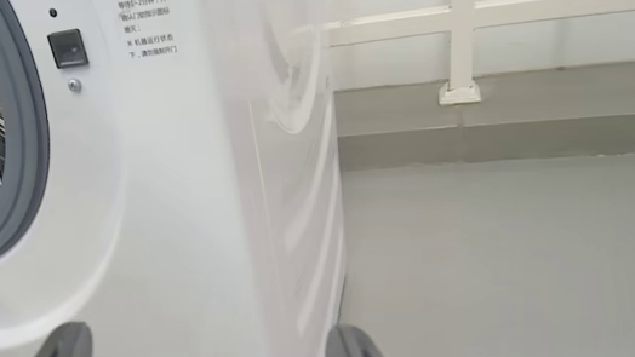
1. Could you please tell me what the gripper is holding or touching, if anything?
Nothing that can be seen.
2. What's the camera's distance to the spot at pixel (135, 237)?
40.5 centimeters.
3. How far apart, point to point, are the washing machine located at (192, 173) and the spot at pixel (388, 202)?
76.5 centimeters.
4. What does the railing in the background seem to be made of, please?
It seems to be made of painted metal.
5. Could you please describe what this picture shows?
The picture shows the front and side of a white washing machine with part of its round door in view, next to a grey floor and a pale railing, with two dark gripper tips at the bottom edge.
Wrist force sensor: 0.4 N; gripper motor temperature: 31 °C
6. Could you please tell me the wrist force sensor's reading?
0.4 N
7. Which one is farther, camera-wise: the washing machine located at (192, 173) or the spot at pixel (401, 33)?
The spot at pixel (401, 33).
